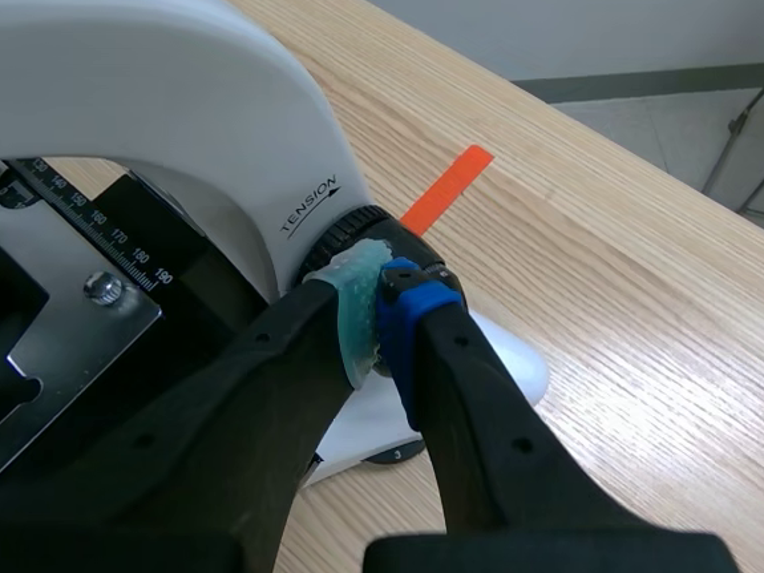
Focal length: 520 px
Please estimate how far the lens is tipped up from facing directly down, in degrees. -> 24°
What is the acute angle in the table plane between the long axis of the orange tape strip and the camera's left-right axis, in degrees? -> 49°
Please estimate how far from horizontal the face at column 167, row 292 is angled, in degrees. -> 19°
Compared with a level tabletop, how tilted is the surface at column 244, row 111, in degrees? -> 85°
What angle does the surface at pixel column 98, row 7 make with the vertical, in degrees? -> 29°
